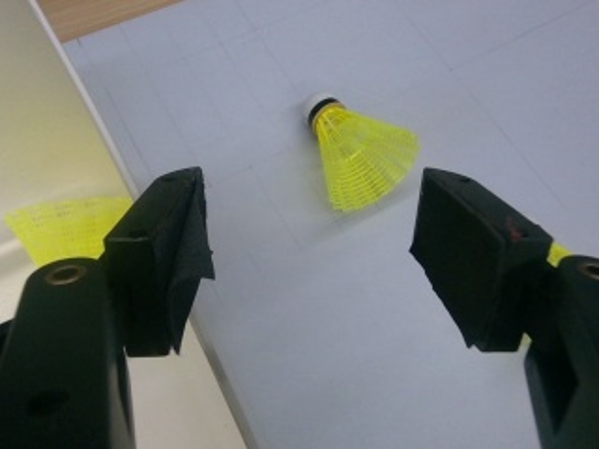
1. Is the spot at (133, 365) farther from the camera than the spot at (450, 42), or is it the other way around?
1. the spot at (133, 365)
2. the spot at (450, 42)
2
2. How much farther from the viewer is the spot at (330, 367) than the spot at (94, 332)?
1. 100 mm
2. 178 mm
2
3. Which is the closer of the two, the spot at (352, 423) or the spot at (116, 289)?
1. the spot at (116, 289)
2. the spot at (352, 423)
1
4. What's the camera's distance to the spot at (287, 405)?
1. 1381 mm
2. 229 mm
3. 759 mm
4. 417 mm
2
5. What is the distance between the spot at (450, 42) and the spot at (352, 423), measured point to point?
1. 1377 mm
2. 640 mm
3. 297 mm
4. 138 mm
3
